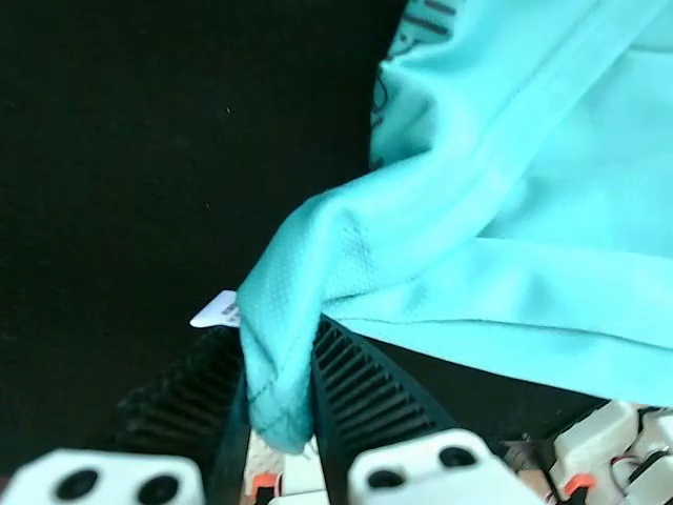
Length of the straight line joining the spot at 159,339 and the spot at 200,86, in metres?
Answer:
0.128 metres
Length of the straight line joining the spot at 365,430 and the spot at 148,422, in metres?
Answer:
0.039 metres
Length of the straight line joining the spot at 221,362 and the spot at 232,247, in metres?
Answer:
0.113 metres
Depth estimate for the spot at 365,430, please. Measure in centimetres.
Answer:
8.8 centimetres
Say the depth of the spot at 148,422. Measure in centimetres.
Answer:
8.5 centimetres
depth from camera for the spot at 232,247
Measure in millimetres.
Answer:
213 millimetres
